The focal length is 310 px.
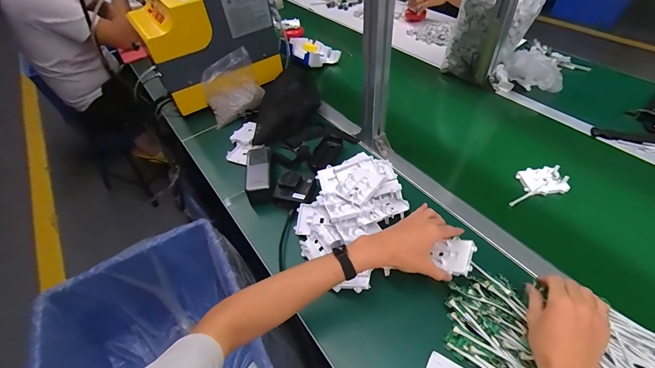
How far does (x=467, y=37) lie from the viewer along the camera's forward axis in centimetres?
86.6

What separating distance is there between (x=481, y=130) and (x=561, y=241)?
43.1 centimetres

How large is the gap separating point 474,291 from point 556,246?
0.699 meters

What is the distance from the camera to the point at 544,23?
79.17 inches

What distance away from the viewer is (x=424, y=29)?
3.730 ft

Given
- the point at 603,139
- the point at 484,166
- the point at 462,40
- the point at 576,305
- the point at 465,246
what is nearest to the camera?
the point at 576,305

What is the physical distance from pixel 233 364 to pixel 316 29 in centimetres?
117.9

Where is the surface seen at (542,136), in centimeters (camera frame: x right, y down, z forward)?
(66.7, -14.7, 95.6)

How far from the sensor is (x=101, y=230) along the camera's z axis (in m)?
1.523

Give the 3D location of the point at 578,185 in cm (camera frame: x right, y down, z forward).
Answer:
(76.4, 0.4, 93.7)

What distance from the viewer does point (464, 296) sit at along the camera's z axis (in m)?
0.489

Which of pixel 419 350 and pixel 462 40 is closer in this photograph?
pixel 419 350

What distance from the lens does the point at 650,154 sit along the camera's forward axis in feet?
2.227

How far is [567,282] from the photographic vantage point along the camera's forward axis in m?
0.411

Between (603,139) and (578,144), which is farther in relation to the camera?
(578,144)

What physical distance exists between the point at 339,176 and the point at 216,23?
49.1 cm

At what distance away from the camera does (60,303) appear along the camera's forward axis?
0.749 metres

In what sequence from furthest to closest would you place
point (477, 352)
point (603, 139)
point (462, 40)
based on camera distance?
point (462, 40)
point (603, 139)
point (477, 352)

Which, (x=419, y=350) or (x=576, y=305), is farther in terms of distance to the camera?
(x=419, y=350)

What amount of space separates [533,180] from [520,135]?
16.37 inches

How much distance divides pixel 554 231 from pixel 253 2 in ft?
3.684

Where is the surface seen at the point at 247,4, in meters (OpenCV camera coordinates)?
(-0.200, -0.450, 0.781)

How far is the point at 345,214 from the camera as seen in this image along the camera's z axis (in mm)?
558
